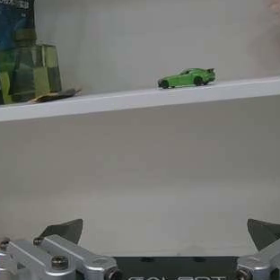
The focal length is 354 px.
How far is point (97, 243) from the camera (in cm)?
76.6
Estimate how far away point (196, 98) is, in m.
0.442
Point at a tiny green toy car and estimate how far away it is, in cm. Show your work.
Pixel: (186, 79)
Edges: (158, 80), (215, 75)
Apparent size = √((215 − 158)² + (80 − 75)²) = 57 px
Actual size ≈ 8.1 cm
Depth = focal length × actual size / apparent size = 354 × 8.1 / 57 = 50.3 cm
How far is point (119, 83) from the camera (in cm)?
69.0
